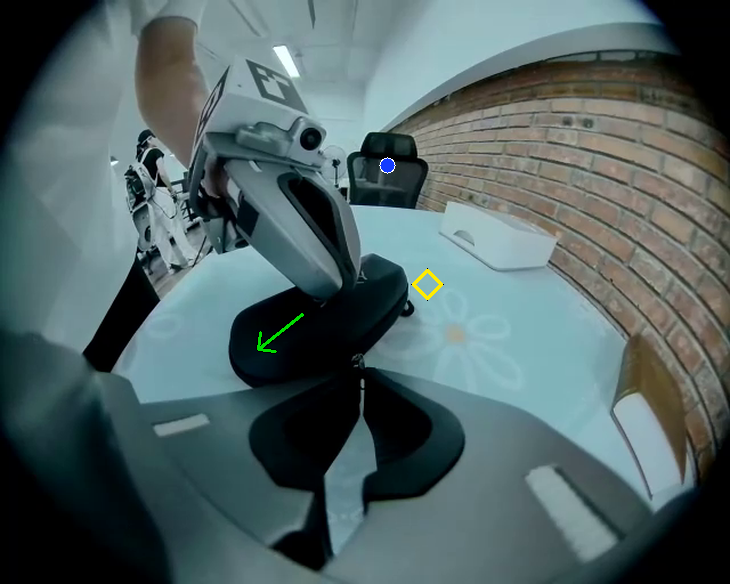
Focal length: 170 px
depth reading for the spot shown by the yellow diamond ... 22.6 cm
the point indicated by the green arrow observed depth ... 8.6 cm
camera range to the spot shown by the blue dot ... 94.7 cm
